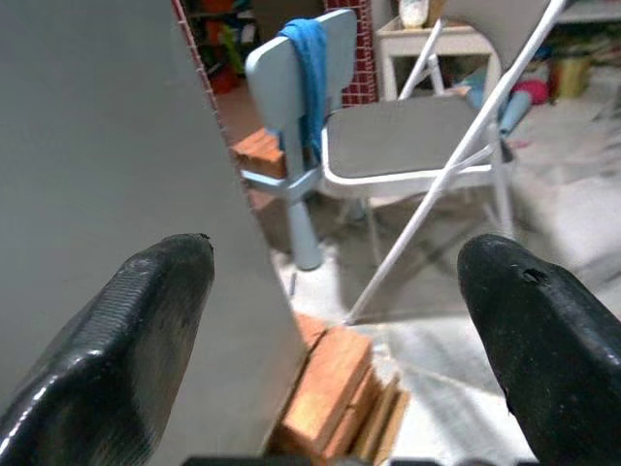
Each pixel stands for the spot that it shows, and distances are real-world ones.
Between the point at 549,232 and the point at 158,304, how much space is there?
122.5 centimetres

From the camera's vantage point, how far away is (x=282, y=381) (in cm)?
65.0

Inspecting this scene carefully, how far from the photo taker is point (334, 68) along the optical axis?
0.962m

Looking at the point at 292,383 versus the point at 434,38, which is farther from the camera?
the point at 434,38

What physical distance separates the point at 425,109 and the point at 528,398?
944 millimetres

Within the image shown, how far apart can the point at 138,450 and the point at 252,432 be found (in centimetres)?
58.0

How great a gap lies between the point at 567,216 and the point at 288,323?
36.61 inches

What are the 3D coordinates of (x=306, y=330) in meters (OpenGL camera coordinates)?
(-0.015, -0.193, -0.773)

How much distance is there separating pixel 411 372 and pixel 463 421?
0.139 meters

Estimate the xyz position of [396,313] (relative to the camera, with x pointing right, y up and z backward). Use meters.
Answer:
(0.207, -0.201, -0.977)

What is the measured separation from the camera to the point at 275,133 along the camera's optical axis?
2.952 ft

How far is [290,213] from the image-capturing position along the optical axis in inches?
41.67

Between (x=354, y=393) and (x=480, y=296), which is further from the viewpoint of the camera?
(x=354, y=393)

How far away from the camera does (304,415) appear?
0.651m

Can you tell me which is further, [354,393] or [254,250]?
[354,393]

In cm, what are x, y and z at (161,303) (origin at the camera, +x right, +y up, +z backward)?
(-2.7, -1.3, -6.9)

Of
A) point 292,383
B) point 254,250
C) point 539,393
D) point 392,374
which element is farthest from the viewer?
point 392,374

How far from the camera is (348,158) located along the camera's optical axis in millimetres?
816

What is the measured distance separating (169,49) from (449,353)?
0.803 meters

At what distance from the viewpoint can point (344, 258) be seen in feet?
3.807

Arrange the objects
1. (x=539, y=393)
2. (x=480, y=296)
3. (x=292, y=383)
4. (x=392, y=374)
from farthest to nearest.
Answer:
(x=392, y=374) > (x=292, y=383) > (x=480, y=296) > (x=539, y=393)

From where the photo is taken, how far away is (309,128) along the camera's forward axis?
0.951 metres

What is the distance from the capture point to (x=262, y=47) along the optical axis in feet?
2.615
